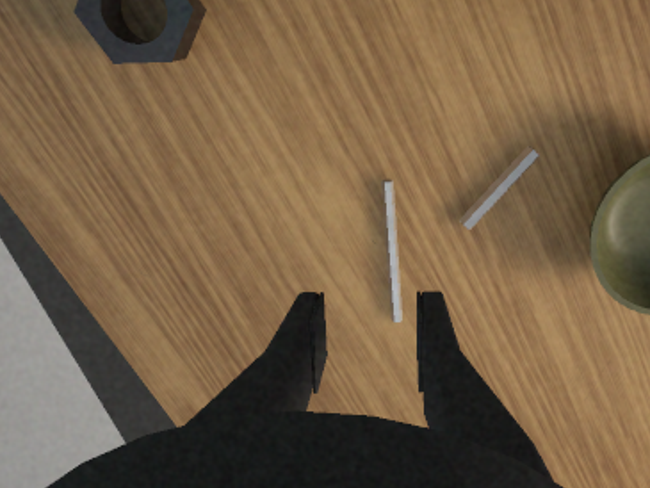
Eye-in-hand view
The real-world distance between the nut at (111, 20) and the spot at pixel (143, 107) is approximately 3.8 cm.
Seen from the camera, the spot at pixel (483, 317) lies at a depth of 28.7 cm.
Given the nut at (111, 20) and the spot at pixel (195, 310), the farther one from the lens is the spot at pixel (195, 310).
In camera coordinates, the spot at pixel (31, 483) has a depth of 155.9 cm.
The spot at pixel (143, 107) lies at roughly 25.8 cm from the camera.
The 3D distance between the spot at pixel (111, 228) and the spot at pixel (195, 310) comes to 5.5 cm.
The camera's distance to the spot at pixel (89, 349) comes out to 30.4 cm.
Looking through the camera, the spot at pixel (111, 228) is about 28.0 cm away.
